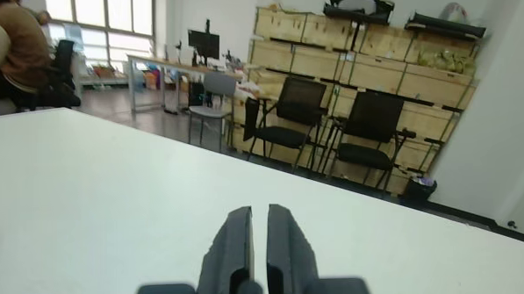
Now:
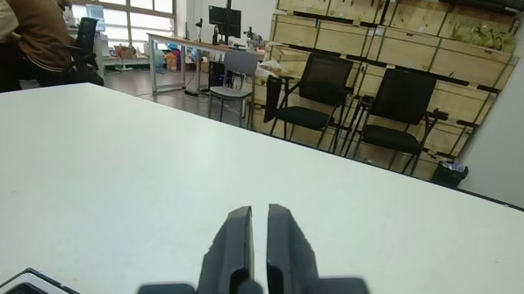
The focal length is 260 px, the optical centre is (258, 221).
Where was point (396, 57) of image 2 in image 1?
[366, 80]
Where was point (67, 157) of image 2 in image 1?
[46, 186]
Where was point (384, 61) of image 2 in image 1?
[355, 84]
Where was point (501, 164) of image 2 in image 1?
[467, 178]
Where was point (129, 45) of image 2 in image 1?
[108, 64]
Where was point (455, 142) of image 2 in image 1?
[424, 158]
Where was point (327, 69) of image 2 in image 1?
[303, 91]
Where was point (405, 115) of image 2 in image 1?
[377, 134]
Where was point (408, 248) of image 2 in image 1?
[380, 268]
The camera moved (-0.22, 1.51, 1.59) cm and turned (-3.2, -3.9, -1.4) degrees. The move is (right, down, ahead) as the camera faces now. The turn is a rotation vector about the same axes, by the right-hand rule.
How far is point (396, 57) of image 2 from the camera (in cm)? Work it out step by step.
In image 1: (366, 80)
Lens distortion: small
With the camera's turn undone = (366, 80) rotated by (3.2, 3.9, 1.4) degrees = (395, 59)
Parallax in y = 59 − 57 = 2 px, too small to triangulate
Depth ≈ 226.1 cm
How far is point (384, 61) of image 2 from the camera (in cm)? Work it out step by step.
In image 1: (355, 84)
Lens distortion: small
With the camera's turn undone = (355, 84) rotated by (3.2, 3.9, 1.4) degrees = (383, 63)
Parallax in y = 63 − 61 = 2 px, too small to triangulate
Depth ≈ 231.5 cm
